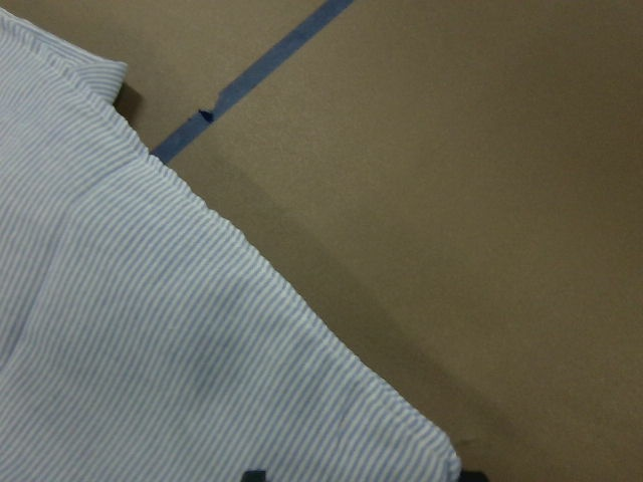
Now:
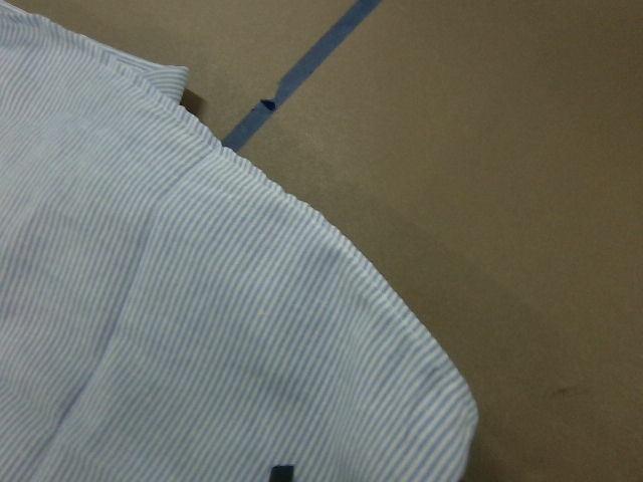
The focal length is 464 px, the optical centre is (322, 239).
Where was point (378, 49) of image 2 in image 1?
[326, 69]
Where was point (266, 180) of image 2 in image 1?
[190, 193]
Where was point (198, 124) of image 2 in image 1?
[127, 127]
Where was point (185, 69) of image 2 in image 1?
[123, 65]
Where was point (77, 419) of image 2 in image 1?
out of view
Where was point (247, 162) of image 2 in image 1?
[173, 173]
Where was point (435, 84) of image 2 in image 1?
[378, 112]
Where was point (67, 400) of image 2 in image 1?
out of view
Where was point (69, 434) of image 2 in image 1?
out of view
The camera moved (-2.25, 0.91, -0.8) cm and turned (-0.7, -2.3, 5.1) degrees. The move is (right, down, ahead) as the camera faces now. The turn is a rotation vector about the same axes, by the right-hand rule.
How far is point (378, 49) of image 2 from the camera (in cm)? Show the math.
Same point in image 1: (326, 69)
Lens distortion: small
Corrected for the turn = (326, 69) rotated by (0.7, 2.3, -5.1) degrees = (329, 62)
Disparity in x = 329 - 378 = -49 px
Pixels from centre = 329 - 322 = 7 px
Depth = (focal length · move right - pixels from centre · move ahead) / disparity = (464 · (-2.25) - 7 · (-0.8)) / (-49) = (-1044 - (-5.6)) / (-49) = -1038.4 / (-49) = 21.2 cm
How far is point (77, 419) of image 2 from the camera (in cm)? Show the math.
Same point in image 1: out of view, so can't triangulate
Depth by eye ≈ 17.0 cm
